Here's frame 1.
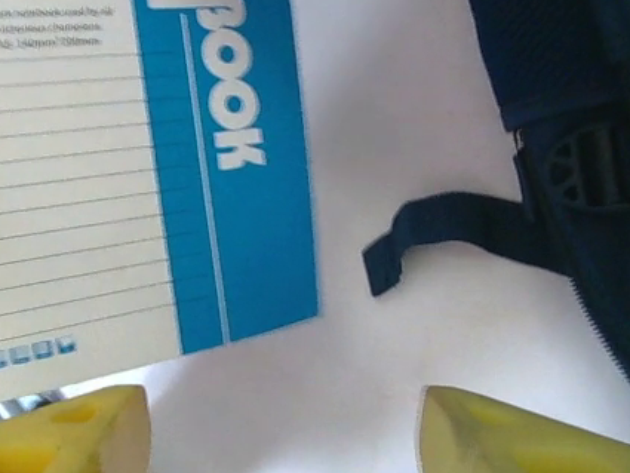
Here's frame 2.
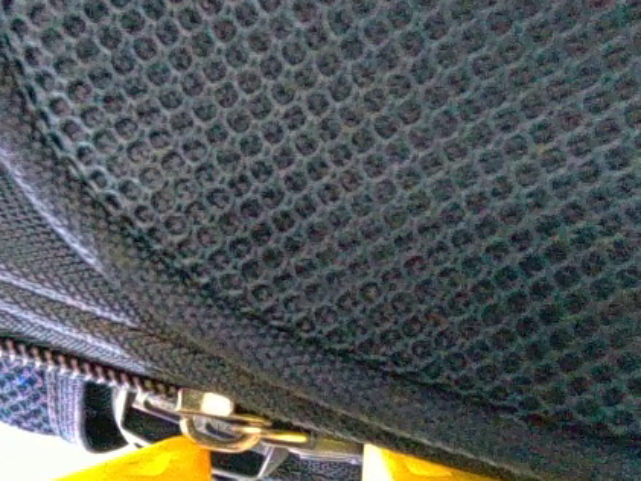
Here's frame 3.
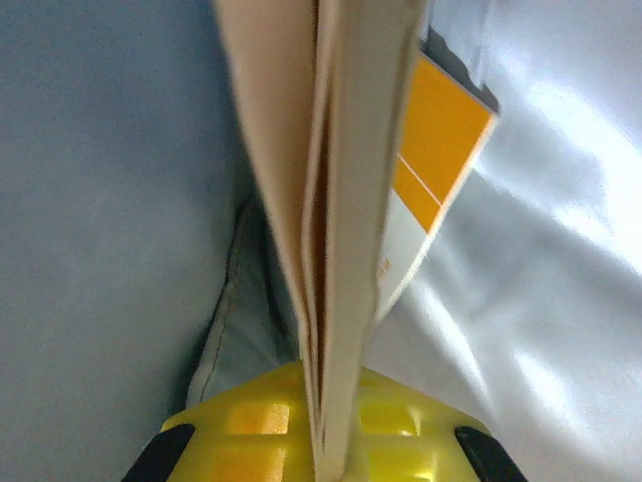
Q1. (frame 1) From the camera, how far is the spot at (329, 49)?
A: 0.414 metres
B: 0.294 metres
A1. B: 0.294 metres

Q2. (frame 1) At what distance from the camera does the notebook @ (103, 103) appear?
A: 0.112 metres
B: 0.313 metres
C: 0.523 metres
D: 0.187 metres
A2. D: 0.187 metres

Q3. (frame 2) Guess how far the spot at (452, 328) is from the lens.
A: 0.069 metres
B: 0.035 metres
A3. A: 0.069 metres

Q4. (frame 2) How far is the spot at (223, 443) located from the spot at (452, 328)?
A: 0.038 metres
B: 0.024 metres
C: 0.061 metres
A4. A: 0.038 metres

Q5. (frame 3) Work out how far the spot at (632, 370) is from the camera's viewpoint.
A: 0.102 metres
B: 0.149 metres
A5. B: 0.149 metres

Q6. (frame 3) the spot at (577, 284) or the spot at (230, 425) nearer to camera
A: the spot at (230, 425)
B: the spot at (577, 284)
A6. A: the spot at (230, 425)

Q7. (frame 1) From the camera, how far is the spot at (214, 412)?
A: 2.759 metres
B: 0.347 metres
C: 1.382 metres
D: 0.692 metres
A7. B: 0.347 metres

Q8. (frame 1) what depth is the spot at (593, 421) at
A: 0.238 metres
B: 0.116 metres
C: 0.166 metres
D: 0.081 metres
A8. A: 0.238 metres

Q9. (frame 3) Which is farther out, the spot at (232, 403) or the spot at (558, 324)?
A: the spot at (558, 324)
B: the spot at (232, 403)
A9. A: the spot at (558, 324)

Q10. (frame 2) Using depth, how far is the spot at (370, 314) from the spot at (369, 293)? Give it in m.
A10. 0.003 metres

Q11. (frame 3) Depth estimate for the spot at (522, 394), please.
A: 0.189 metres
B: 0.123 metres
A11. A: 0.189 metres

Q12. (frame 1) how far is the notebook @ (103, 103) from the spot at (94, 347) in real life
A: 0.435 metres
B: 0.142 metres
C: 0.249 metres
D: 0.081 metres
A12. D: 0.081 metres

